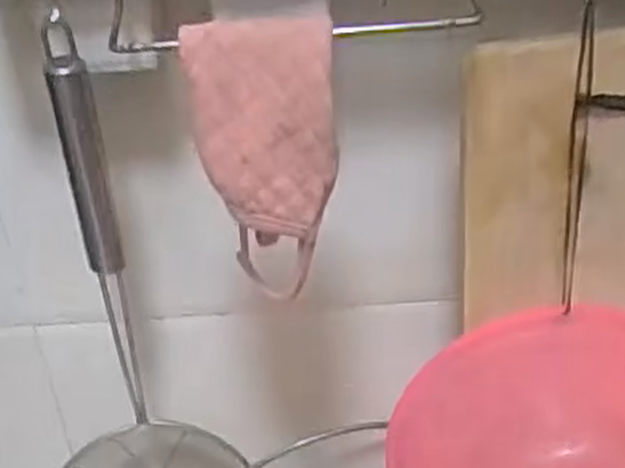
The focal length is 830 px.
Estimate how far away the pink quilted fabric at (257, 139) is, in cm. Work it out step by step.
Edges: (261, 17), (275, 298)
True size ≈ 12.6 cm
Size in the image = √((275 − 261)² + (298 − 17)²) = 281 px
Depth = focal length × true size / size in the image = 830 × 12.6 / 281 = 37.2 cm
